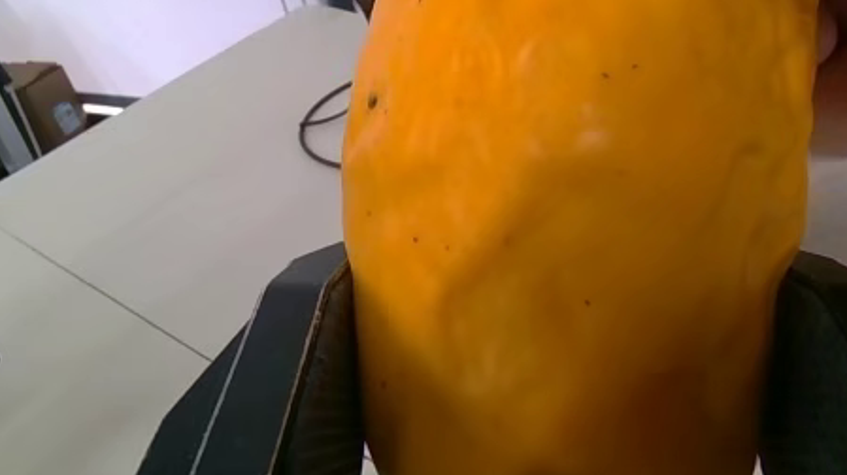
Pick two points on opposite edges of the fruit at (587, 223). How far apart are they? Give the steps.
Real span: about 4.6 cm
Endpoints: (344, 186), (793, 256)
Span in the image = sqrt((793 - 344)^2 + (256 - 186)^2) = 454 px
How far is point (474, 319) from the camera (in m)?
0.07
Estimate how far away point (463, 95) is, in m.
0.07
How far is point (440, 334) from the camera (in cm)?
6.8
